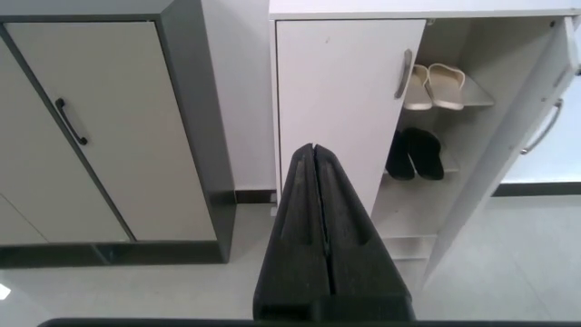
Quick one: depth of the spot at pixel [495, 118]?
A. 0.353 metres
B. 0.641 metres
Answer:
B
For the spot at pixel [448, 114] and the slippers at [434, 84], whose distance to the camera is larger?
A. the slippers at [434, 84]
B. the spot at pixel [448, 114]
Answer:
B
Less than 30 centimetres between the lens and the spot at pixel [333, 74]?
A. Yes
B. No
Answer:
B
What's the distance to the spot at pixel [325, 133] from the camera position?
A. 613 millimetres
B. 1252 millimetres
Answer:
A
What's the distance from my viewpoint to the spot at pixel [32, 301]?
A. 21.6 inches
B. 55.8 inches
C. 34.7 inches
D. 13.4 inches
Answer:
C
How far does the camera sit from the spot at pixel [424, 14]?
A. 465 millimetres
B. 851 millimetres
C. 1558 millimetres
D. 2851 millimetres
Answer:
A
